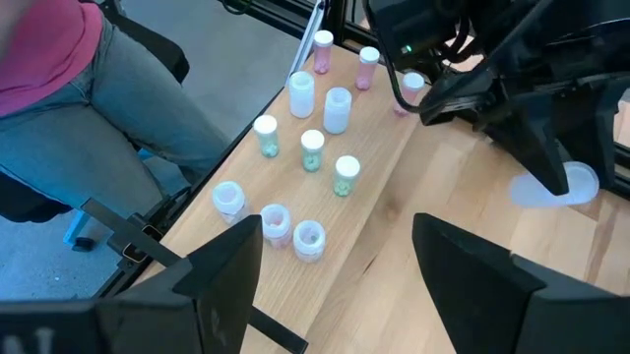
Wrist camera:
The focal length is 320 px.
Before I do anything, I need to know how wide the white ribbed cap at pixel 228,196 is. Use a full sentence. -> The width across the white ribbed cap at pixel 228,196 works out to 1.3 in.
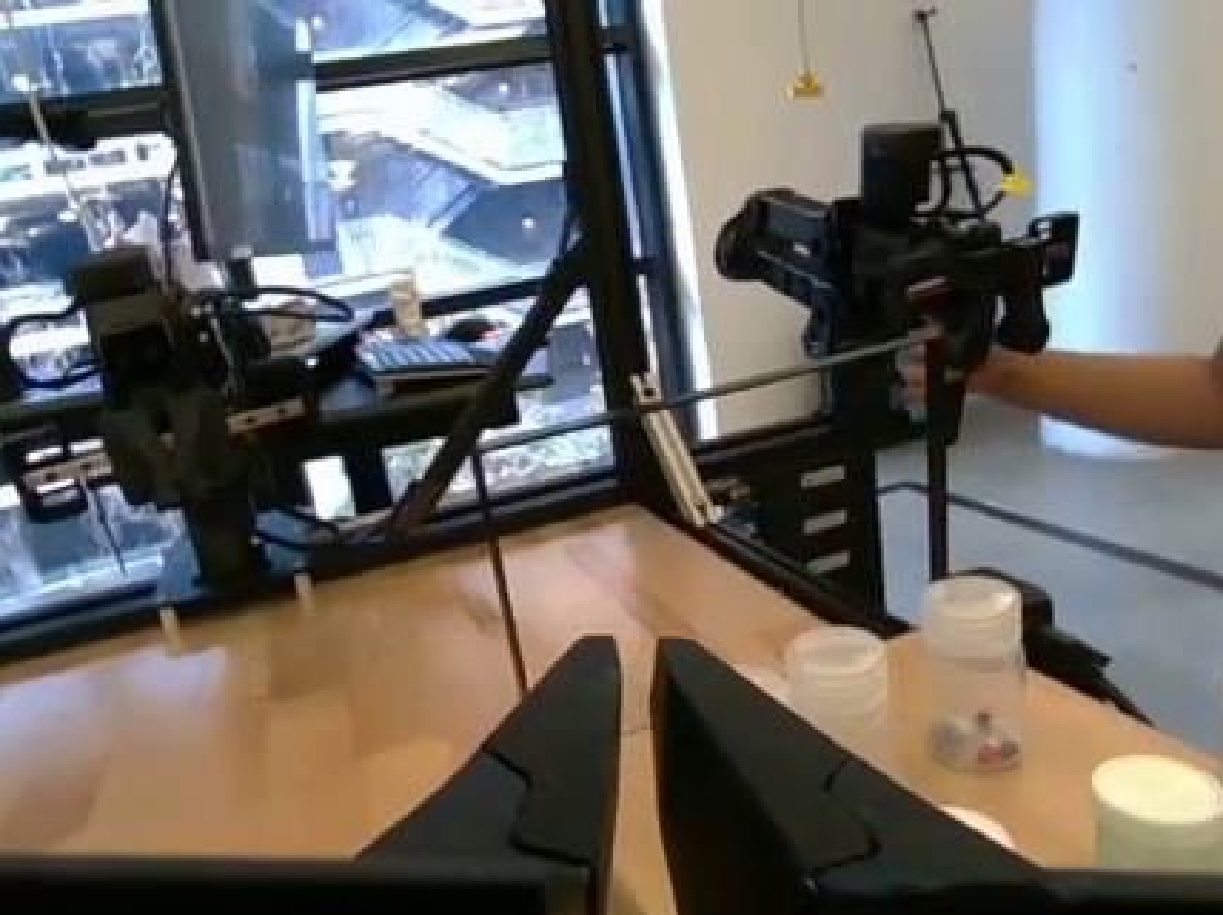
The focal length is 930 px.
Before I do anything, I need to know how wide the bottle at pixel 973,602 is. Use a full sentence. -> The width across the bottle at pixel 973,602 works out to 1.3 in.
